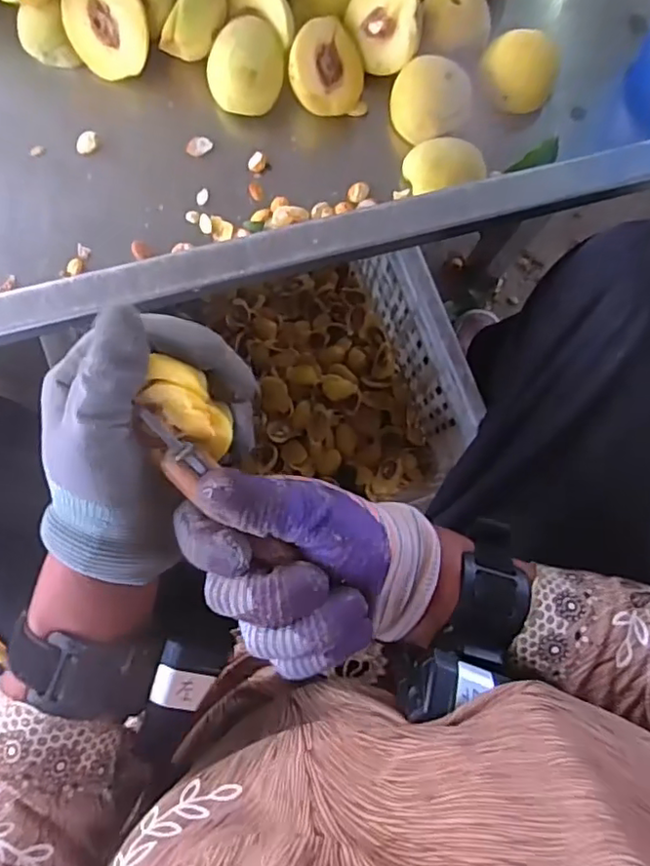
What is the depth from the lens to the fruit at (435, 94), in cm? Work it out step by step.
Edges: (419, 55), (419, 144)
Real size across the view: about 6.4 cm
Size in pixels = 144 - 55 = 89 px
Focal length: about 600 px
Depth = focal length * real size / size in pixels = 600 * 6.4 / 89 = 43.1 cm
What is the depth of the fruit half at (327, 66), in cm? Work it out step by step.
Edges: (328, 15), (328, 117)
Real size across the view: about 7.3 cm
Size in pixels = 117 - 15 = 102 px
Depth = focal length * real size / size in pixels = 600 * 7.3 / 102 = 42.9 cm
